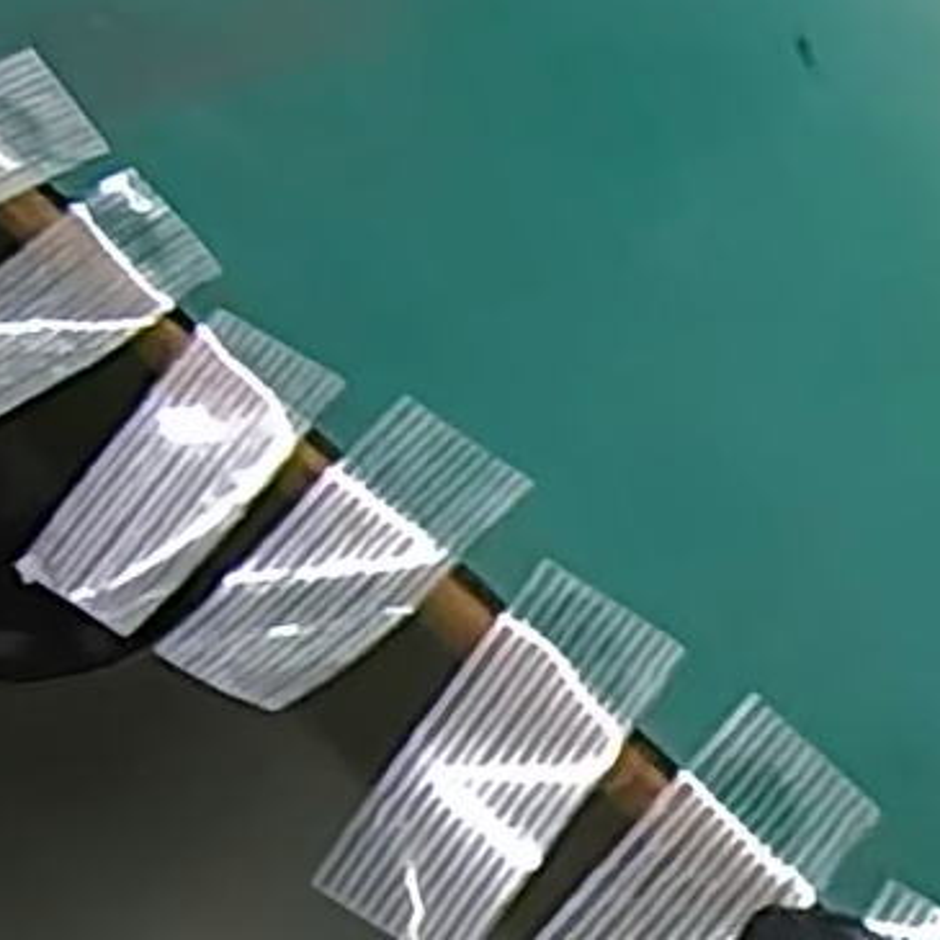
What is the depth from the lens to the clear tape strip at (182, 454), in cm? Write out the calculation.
Edges: (281, 341), (76, 607)
Actual size across the view ~ 4.4 cm
Size in the image = sqrt((281 - 76)**2 + (607 - 341)**2) = 336 px
Focal length ~ 1760 px
Depth = focal length * actual size / size in the image = 1760 * 4.4 / 336 = 23.0 cm
